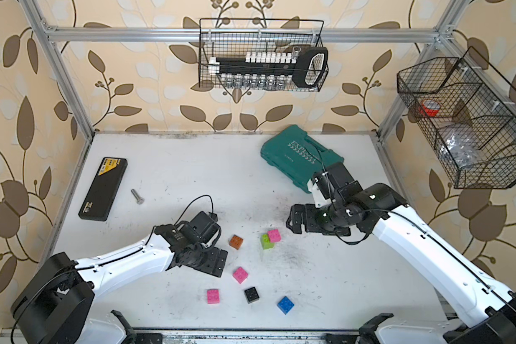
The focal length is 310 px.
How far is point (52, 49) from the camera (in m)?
0.961
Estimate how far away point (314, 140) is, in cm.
117.3
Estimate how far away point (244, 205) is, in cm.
101.3
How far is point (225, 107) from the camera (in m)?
1.173
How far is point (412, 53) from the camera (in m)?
0.992
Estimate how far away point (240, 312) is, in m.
0.817
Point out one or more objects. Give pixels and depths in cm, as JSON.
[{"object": "black lego brick", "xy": [251, 294], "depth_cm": 82.5}, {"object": "clear plastic bag", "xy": [461, 147], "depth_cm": 71.0}, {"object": "black socket holder tool", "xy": [308, 67], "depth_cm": 85.6}, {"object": "red tape roll", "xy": [429, 107], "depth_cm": 81.6}, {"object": "centre pink lego brick", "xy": [240, 274], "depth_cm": 86.9}, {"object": "dark blue lego brick", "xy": [285, 305], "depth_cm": 81.3}]
